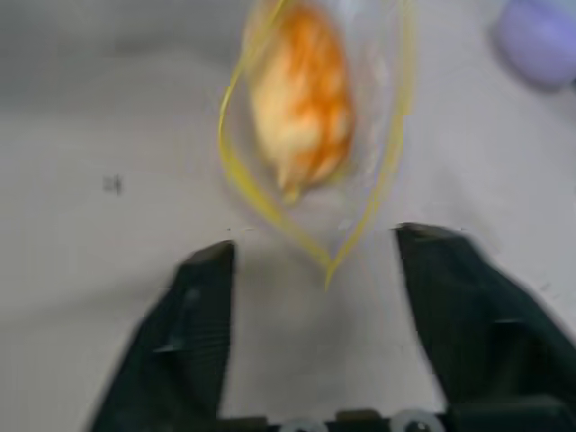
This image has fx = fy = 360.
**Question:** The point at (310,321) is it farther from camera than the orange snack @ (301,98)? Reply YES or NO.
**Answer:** NO

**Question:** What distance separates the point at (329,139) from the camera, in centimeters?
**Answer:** around 18.6 centimeters

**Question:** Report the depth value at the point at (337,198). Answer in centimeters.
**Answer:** around 21.7 centimeters

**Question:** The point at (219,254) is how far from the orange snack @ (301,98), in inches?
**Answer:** around 4.6 inches

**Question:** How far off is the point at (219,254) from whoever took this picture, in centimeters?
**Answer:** around 9.0 centimeters

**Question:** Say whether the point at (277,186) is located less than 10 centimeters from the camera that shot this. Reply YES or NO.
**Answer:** NO

